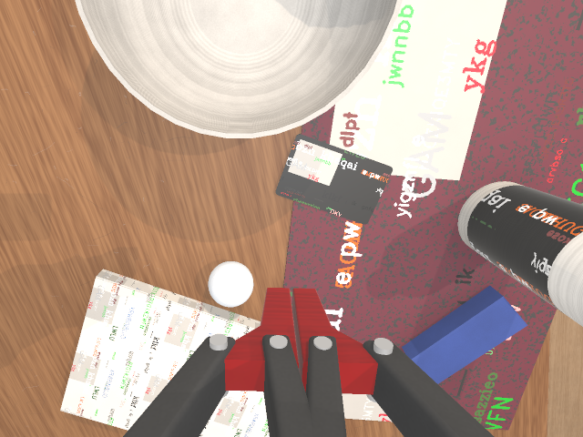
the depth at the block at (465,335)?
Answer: 34.1 cm
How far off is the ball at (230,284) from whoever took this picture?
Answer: 29.2 cm
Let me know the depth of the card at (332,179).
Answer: 30.6 cm
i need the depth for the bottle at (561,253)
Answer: 22.6 cm
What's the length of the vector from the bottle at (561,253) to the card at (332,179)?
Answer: 15.5 cm
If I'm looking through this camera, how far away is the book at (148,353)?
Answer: 32.9 cm
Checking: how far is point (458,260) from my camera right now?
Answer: 34.2 cm
